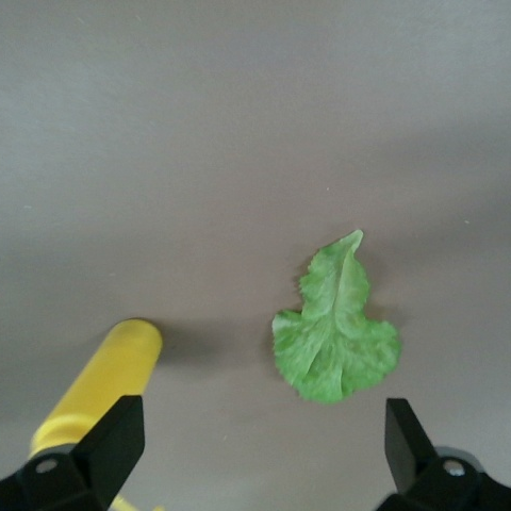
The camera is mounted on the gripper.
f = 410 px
Which direction must the yellow bottle at (118, 372) be moved, horizontally, to be centred in the photograph?
A: right
B: left
A
With the leaf at (331, 351) fixed, is moving the gripper to the right what it would take to align them?
A: Yes
B: No
A
Would a 9 cm forward shift leave the gripper's fingertips short of the leaf at (331, 351)?
A: Yes
B: No
A
Picture the gripper moving 20 cm forward the way it points: would its fingertips end up past the yellow bottle at (118, 372)?
A: No
B: Yes
B
